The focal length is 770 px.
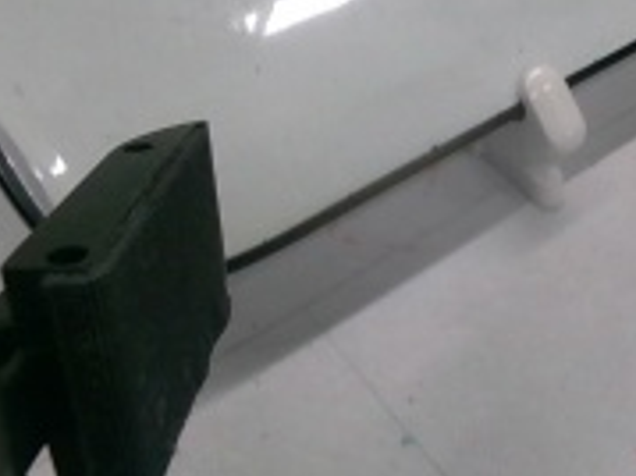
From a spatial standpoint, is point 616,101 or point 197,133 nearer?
point 197,133

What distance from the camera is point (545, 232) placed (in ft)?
0.65

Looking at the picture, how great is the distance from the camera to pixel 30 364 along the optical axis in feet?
0.26

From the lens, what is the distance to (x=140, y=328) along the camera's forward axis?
8.3 cm

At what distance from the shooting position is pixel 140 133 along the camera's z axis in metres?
0.15

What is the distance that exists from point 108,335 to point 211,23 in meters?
0.10

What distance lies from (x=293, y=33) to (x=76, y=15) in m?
0.04

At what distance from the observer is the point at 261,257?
16.3cm

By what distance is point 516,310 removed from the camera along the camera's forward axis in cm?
18.4

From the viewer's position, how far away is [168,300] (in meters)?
0.09

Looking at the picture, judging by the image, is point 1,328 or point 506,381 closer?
point 1,328

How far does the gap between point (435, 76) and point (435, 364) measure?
0.07 metres

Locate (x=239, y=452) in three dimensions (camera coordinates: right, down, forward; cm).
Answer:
(-1.6, 4.5, 16.5)

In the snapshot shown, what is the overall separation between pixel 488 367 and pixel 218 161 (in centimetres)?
7.6

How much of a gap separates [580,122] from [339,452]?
3.84 inches

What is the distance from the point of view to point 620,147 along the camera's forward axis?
21.7cm

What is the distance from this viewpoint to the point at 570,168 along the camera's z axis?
0.21 meters

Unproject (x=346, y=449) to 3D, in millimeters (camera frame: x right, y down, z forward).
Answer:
(7, 45, 164)

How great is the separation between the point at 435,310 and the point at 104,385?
11.7 centimetres

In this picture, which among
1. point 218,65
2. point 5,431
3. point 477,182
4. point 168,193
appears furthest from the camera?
point 477,182

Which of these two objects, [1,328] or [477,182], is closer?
[1,328]

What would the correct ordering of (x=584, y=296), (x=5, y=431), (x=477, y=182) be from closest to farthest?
(x=5, y=431)
(x=584, y=296)
(x=477, y=182)

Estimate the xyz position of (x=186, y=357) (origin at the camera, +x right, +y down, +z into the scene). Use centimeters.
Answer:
(-1.5, 1.5, 9.7)
